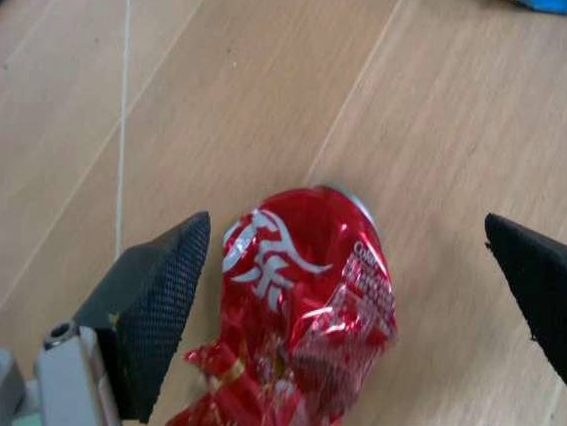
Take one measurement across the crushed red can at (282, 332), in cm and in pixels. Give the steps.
Physical size ≈ 7.4 cm
Opposite edges: (220, 313), (372, 362)
Apparent size = √((372 - 220)² + (362 - 313)²) = 160 px
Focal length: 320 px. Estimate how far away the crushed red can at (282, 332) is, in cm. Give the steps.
Depth = focal length · physical size / apparent size = 320 · 7.4 / 160 = 14.8 cm
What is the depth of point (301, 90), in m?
0.223
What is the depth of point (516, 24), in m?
0.204
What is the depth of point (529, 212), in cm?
17.3
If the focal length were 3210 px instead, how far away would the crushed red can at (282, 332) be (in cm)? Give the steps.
Depth = focal length · physical size / apparent size = 3210 · 7.4 / 160 = 148.5 cm
